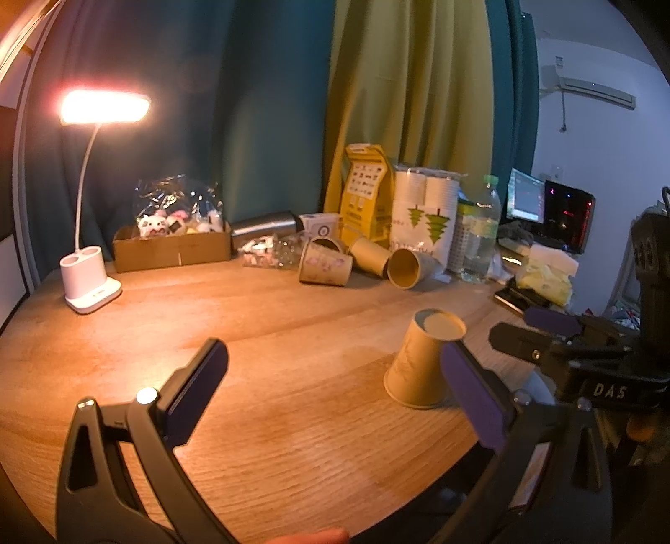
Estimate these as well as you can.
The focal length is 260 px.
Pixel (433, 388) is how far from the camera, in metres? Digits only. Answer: 0.209
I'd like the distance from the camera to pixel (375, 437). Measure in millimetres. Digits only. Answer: 186
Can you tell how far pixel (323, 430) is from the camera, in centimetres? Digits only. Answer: 19.1
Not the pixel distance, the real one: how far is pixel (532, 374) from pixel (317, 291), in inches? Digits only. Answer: 14.4
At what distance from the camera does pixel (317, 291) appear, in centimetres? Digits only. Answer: 43.1
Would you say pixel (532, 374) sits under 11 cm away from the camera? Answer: No.
